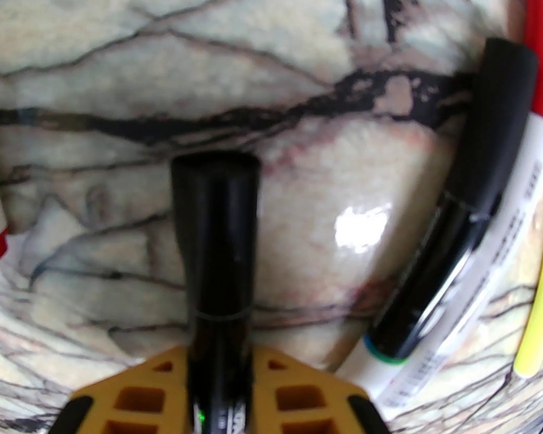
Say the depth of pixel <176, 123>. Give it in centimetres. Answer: 6.5 centimetres
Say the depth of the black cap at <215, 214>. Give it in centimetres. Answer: 5.8 centimetres
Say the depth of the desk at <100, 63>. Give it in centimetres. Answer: 5.8 centimetres
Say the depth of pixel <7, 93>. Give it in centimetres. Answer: 5.7 centimetres
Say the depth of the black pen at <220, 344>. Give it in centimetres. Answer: 7.2 centimetres
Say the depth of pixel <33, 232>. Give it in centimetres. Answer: 7.3 centimetres
